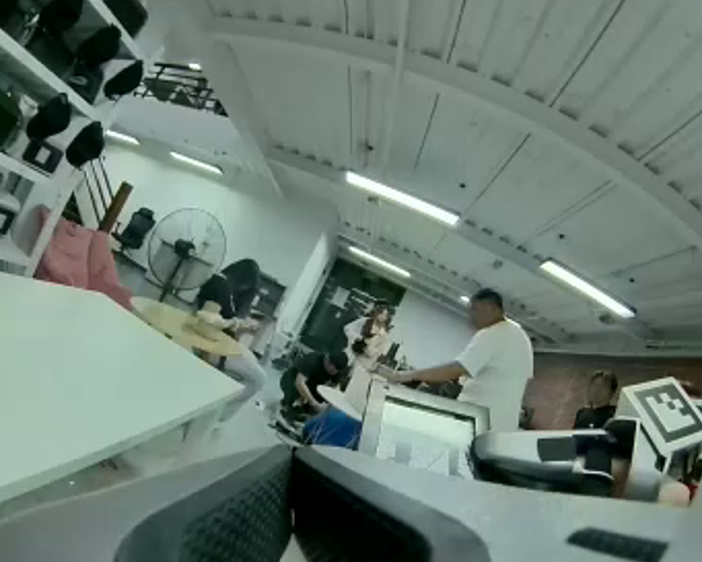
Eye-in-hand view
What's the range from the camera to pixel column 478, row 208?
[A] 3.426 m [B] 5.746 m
A

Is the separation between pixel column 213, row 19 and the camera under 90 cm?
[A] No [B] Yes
A

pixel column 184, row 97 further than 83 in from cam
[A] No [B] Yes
B

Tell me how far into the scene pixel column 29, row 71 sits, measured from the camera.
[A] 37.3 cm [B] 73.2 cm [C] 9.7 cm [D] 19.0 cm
B

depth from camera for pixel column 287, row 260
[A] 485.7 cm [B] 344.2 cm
A

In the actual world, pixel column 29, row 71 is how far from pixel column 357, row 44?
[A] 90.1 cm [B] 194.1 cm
B

